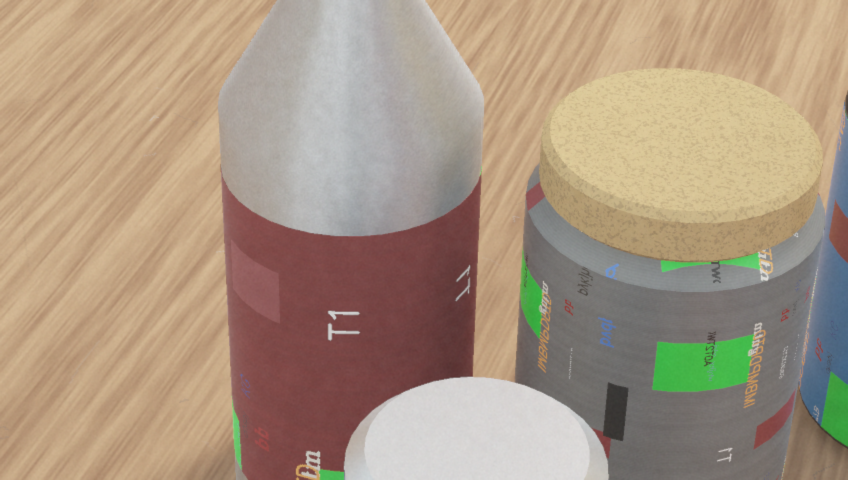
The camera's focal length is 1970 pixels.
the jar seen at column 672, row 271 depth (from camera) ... 47.3 cm.
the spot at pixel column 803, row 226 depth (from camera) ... 48.8 cm.
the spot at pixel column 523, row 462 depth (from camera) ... 39.1 cm.
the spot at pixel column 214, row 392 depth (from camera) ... 61.3 cm.
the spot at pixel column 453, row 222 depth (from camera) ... 50.3 cm.
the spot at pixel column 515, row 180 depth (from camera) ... 71.3 cm.
